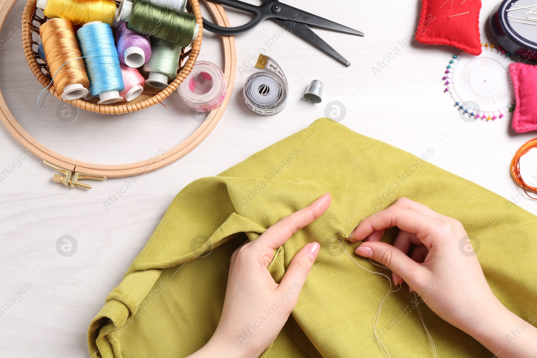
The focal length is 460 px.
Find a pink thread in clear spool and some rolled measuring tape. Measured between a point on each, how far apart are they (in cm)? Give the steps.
Pink thread in clear spool: at (203, 87), depth ~ 45.7 cm
Rolled measuring tape: at (266, 88), depth ~ 45.7 cm
Offset across the image ~ 6.3 cm
Depth offset = 45.7 - 45.7 = 0.0 cm
Distance = sqrt(offset across the image**2 + depth offset**2) = sqrt(6.3**2 + 0.0**2) = 6.3 cm
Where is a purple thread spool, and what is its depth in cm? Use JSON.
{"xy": [132, 46], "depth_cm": 40.4}
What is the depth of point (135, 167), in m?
0.441
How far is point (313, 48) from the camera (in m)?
0.473
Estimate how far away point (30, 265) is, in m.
0.442
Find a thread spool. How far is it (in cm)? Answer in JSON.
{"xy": [64, 59], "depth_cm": 39.2}
